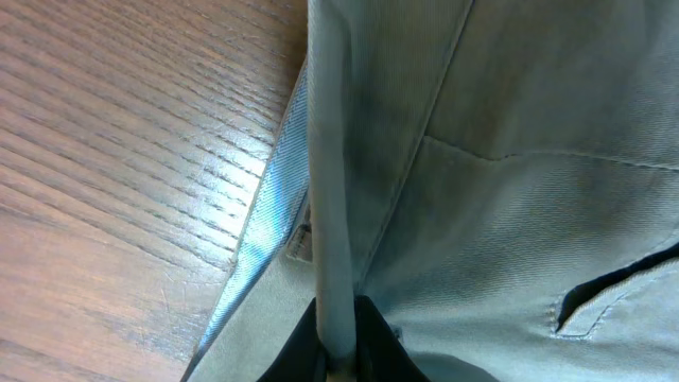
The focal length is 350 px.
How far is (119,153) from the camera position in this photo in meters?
0.12

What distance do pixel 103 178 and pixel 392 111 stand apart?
0.342ft

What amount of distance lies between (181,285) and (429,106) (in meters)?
0.12

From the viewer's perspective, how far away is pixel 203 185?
12.4cm

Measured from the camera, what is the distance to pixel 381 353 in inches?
2.44

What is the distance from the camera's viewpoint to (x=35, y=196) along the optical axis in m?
0.12

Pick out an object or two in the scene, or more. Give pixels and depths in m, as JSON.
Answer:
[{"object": "waistband", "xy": [327, 159], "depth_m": 0.109}]

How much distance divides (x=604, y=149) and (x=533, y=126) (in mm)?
26

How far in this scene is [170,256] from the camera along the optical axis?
13.3 centimetres

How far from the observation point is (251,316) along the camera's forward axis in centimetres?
14.2

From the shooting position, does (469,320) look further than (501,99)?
Yes

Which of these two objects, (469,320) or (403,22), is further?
(469,320)

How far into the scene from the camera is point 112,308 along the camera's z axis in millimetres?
141

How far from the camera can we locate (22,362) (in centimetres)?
15.0

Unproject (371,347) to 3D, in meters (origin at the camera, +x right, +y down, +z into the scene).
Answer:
(0.006, 0.029, 0.064)

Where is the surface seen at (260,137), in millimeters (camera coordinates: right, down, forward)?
(-28, -19, 118)
